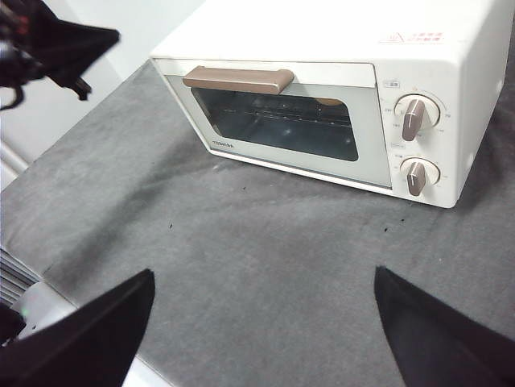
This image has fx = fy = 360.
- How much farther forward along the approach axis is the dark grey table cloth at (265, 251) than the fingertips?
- 29 centimetres
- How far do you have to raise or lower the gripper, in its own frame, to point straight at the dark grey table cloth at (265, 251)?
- 16 centimetres down
